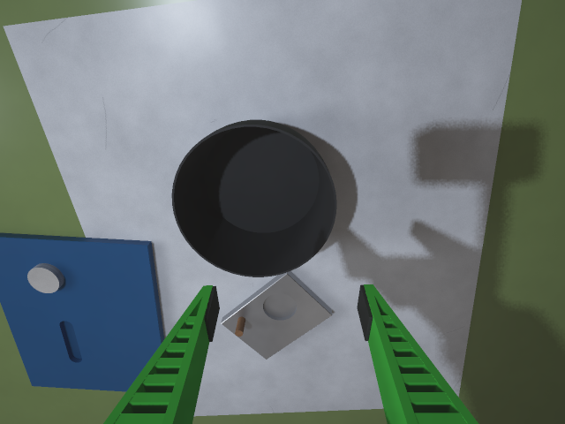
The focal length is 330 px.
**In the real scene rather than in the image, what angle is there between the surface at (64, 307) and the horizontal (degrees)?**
0

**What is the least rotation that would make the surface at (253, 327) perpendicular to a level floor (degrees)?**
90

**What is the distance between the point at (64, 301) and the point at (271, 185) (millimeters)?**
243

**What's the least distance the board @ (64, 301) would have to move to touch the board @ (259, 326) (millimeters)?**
64

